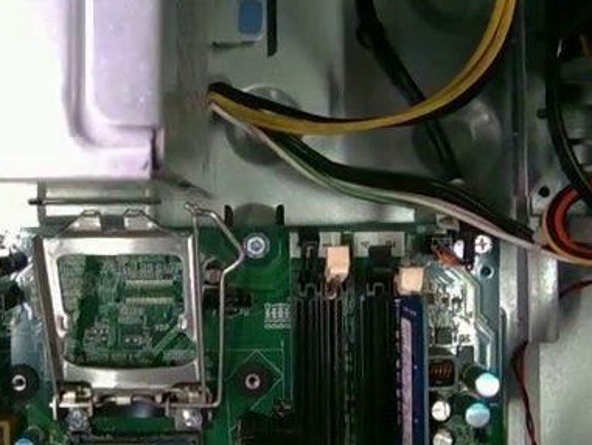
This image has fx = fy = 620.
Guess how far the spot at pixel (302, 35) is from the lens. Tell me briefly.
=> Close to 8.3 inches.
Is the spot at pixel (181, 136) or the spot at pixel (154, 161) the nearer one? Tell me briefly.
=> The spot at pixel (154, 161) is nearer the lens.
How far is the spot at pixel (210, 159) from where the picture was taken? Tell me briefly.
=> The spot at pixel (210, 159) sits about 8.1 inches away.
By how much does the camera's distance to the spot at pixel (406, 165) exceed its distance to the spot at pixel (6, 441)? Tell me briefly.
=> Depth difference is 1.1 inches.
